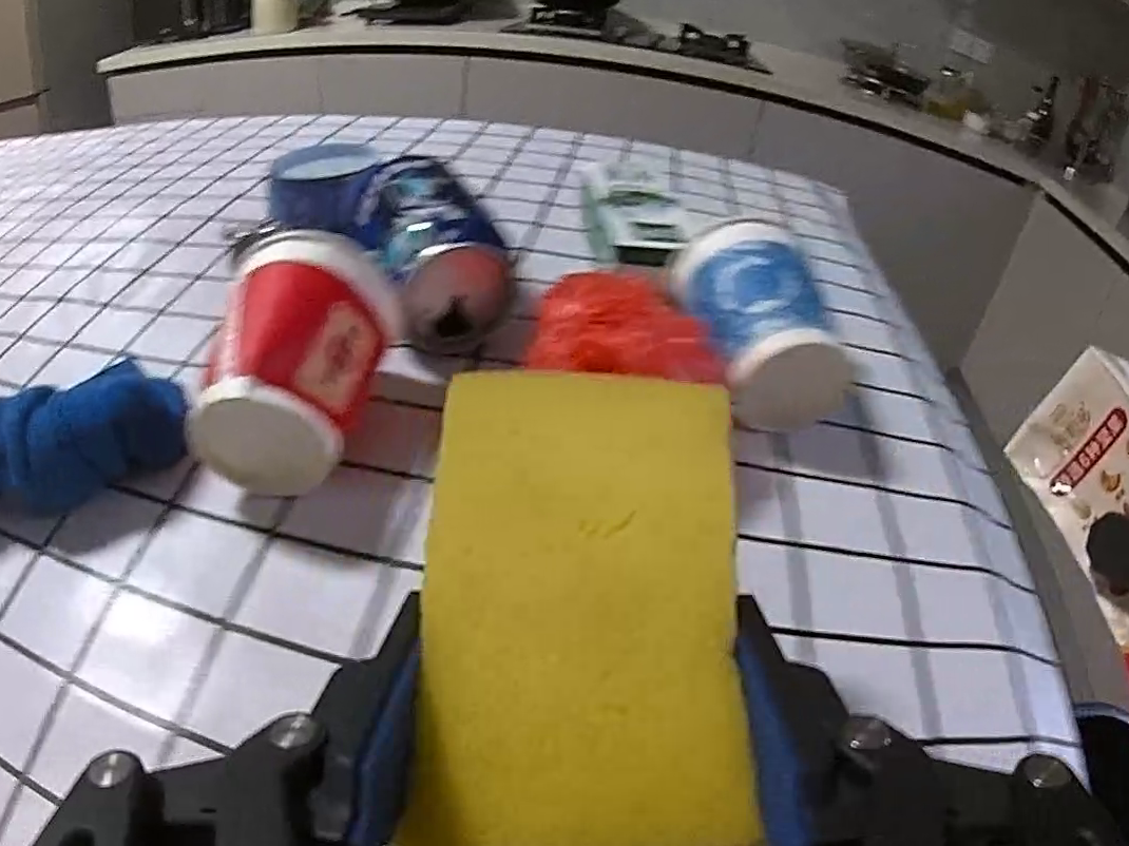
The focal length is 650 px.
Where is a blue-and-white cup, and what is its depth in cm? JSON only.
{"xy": [761, 323], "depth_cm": 24.7}
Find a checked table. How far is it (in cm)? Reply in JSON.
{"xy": [70, 592], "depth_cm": 16.8}
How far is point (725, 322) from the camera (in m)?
0.261
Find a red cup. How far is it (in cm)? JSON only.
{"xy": [297, 369], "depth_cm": 19.6}
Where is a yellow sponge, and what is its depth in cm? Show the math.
Location: (581, 600)
Edges: (420, 616), (737, 631)
Apparent span = √((737 − 420)² + (631 − 616)²) = 317 px
Physical span ≈ 5.3 cm
Depth = focal length × physical span / apparent span = 650 × 5.3 / 317 = 10.9 cm
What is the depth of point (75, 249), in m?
0.340
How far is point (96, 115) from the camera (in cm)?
150.5
